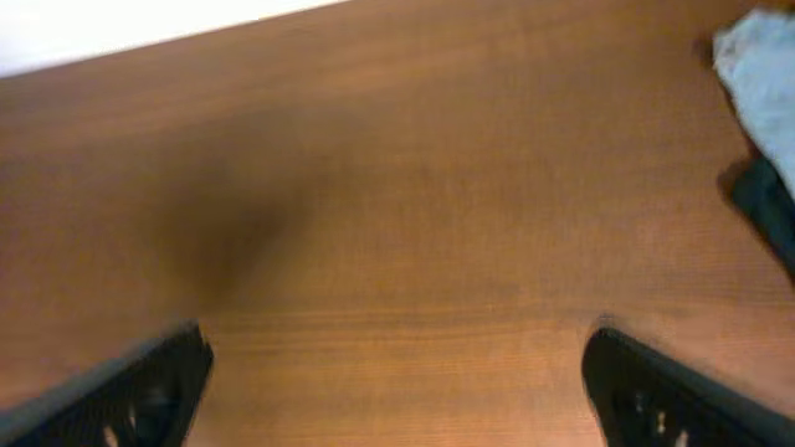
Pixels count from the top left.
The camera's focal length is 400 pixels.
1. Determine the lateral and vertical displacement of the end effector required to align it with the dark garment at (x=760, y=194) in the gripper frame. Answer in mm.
300 right, 44 down
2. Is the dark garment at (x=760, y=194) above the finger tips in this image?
yes
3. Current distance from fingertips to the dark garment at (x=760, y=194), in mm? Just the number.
386
